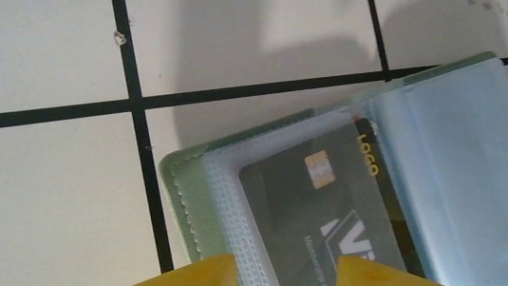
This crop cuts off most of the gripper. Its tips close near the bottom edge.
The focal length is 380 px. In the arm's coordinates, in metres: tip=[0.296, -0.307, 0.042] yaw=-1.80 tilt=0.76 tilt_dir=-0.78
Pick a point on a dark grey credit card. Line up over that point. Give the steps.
Dark grey credit card: at (329, 211)
Going straight down, the gripper lands at: (253, 261)
Gap right in the image ~ 0.027 m
Gap up in the image ~ 0.015 m
Image right, in the arm's axes = (cos(yaw), sin(yaw)) = (cos(-1.80), sin(-1.80)) = (-0.227, -0.974)
Image up, in the arm's axes = (-sin(yaw), cos(yaw)) = (0.974, -0.227)
Move = gap right * image right + gap up * image up = 0.027 * (-0.227, -0.974) + 0.015 * (0.974, -0.227) = (0.008, -0.030) m
New position = tip + move = (0.296, -0.307) + (0.008, -0.030) = (0.304, -0.337) m
Length of the move = sqrt(0.008**2 + (-0.030)**2) = 0.031 m
Lined up to begin with (within 0.02 m)? 0.031 >= 0.02, so no
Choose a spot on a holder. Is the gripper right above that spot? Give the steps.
Holder: at (462, 182)
Going straight down, the gripper lands at: (253, 261)
Gap right in the image ~ 0.087 m
Gap up in the image ~ 0.025 m
Image right, in the arm's axes = (cos(yaw), sin(yaw)) = (cos(-1.80), sin(-1.80)) = (-0.227, -0.974)
Image up, in the arm's axes = (-sin(yaw), cos(yaw)) = (0.974, -0.227)
Move = gap right * image right + gap up * image up = 0.087 * (-0.227, -0.974) + 0.025 * (0.974, -0.227) = (0.005, -0.090) m
New position = tip + move = (0.296, -0.307) + (0.005, -0.090) = (0.301, -0.397) m
Length of the move = sqrt(0.005**2 + (-0.090)**2) = 0.090 m
Lined up (within 0.02 m)? 0.090 >= 0.02, so no
